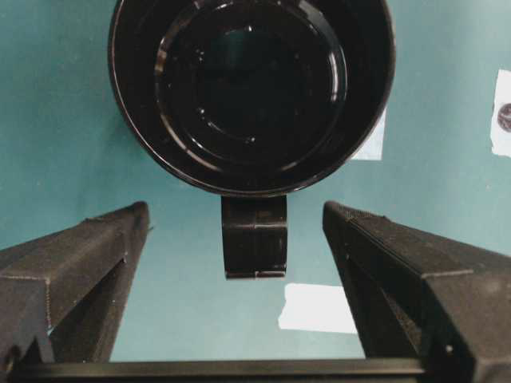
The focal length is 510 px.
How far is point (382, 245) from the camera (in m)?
0.106
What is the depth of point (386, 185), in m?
0.190
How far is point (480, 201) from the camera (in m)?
0.190
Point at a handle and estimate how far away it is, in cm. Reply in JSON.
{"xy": [254, 223], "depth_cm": 12.8}
